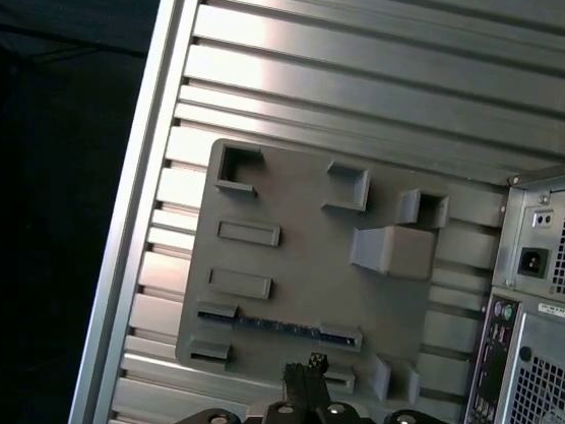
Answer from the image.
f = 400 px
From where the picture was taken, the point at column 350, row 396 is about 0.360m away.
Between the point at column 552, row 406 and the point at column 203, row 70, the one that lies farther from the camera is the point at column 203, row 70.
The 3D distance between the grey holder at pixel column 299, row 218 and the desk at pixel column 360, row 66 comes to 0.154m.
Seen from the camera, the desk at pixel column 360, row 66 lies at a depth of 0.382m.
